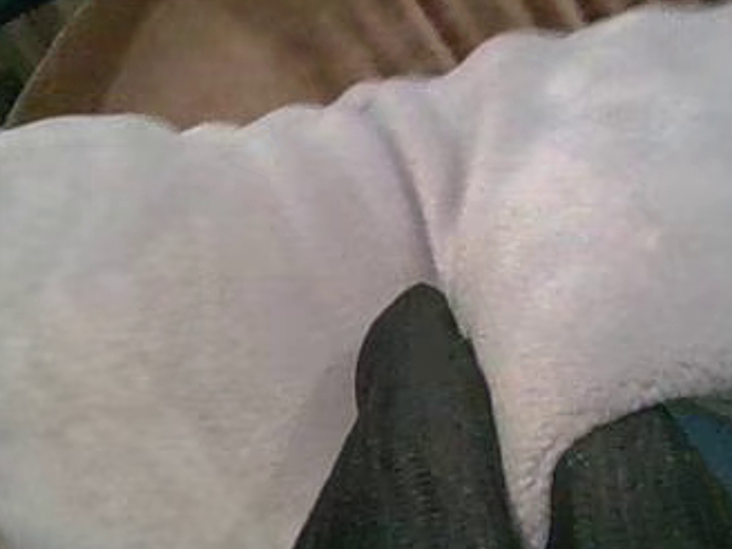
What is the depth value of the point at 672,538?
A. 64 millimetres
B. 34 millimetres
A. 64 millimetres
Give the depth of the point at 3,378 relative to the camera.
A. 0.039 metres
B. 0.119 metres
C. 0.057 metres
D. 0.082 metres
B. 0.119 metres
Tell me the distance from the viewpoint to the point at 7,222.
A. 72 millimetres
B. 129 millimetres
B. 129 millimetres
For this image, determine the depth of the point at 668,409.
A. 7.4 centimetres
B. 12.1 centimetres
A. 7.4 centimetres
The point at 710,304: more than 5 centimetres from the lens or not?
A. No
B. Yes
B. Yes
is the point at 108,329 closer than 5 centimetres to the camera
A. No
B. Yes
A. No
